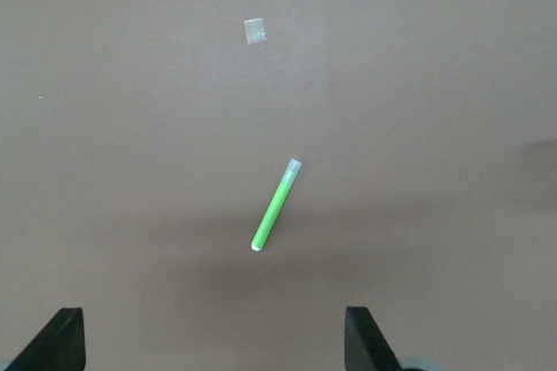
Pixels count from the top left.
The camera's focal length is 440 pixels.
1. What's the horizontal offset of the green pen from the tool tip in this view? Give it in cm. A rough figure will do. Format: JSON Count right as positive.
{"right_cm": 5}
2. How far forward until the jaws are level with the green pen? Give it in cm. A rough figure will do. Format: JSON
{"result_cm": 41}
